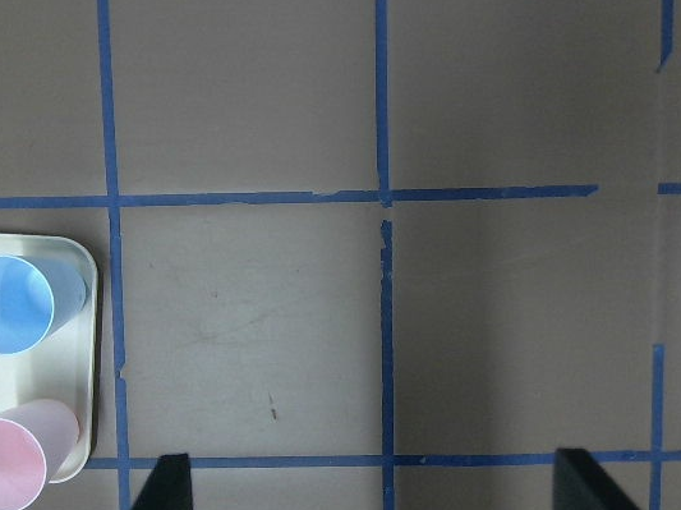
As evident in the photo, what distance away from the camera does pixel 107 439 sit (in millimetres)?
537

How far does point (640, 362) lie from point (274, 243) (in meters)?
0.34

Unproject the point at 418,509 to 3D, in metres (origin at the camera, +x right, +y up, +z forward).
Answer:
(0.071, -0.233, 0.547)

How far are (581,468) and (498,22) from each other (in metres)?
0.46

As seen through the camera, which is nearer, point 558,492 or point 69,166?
point 558,492

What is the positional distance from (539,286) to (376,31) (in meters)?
0.27

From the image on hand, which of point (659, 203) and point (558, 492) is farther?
point (659, 203)

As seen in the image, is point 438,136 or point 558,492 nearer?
point 558,492

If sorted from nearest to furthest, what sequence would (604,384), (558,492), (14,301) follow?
(558,492), (14,301), (604,384)

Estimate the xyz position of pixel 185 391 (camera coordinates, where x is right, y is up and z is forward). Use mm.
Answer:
(-140, -124, 534)

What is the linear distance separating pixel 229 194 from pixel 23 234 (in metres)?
0.19

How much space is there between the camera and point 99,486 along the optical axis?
1.772 feet

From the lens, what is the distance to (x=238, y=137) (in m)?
0.52

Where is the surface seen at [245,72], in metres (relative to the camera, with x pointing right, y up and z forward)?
(-0.082, 0.159, 0.512)

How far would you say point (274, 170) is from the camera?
1.705 ft

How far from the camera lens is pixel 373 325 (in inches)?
20.95

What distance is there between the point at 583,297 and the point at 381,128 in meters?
0.23

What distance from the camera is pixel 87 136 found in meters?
0.52

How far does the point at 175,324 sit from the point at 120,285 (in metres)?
0.06

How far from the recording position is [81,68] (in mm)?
510

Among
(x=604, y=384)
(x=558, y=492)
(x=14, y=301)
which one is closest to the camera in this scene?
(x=558, y=492)

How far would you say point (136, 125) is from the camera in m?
0.52

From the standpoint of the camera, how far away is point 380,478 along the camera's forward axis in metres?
0.54
